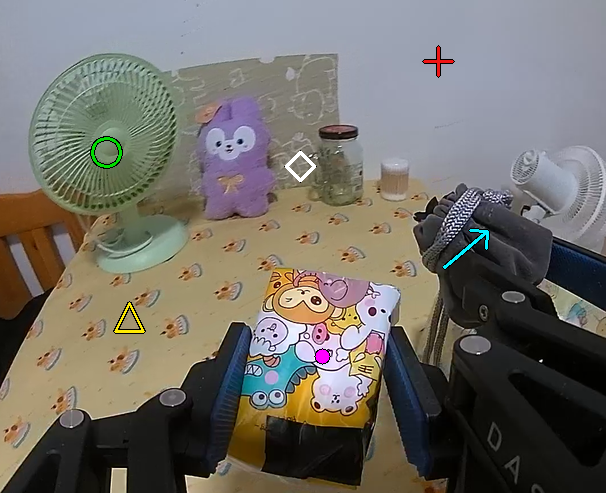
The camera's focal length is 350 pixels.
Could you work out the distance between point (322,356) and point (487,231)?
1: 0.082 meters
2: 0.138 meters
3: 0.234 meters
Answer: 1: 0.082 meters
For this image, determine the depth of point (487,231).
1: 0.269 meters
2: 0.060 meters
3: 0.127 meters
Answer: 3: 0.127 meters
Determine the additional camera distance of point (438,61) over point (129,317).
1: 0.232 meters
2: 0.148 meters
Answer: 1: 0.232 meters
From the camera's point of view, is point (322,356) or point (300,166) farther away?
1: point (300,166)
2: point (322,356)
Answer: 1: point (300,166)
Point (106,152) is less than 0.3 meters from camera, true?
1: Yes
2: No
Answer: 2: No
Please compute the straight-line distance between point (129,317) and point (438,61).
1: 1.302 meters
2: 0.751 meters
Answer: 2: 0.751 meters
